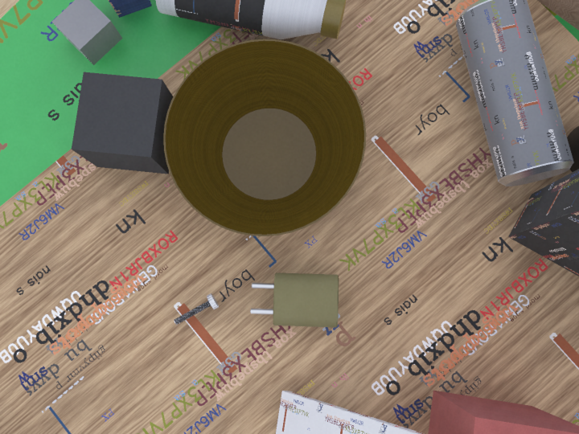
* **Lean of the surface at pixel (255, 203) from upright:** 38 deg
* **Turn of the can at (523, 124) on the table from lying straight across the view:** 78 deg
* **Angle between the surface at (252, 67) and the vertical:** 32 deg
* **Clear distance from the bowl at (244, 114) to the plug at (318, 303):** 1.5 inches
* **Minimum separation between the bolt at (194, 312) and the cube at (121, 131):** 3.9 inches
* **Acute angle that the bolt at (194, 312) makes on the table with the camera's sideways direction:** 29 deg
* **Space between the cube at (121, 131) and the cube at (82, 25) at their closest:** 1.2 inches
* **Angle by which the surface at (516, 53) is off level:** 0 deg
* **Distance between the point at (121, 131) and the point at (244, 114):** 4.0 inches
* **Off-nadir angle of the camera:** 8 deg
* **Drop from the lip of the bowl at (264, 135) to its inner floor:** 2.1 inches
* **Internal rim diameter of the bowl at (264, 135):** 5.5 inches
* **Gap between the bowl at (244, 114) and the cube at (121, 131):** 0.2 inches
